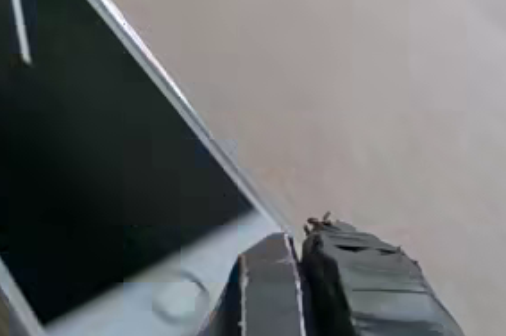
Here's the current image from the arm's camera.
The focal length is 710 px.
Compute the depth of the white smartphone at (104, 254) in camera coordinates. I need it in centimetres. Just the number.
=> 15.1
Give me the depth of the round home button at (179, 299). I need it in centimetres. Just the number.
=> 15.1
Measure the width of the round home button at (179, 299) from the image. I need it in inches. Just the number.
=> 0.4
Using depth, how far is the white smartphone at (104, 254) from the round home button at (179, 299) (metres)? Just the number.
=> 0.019
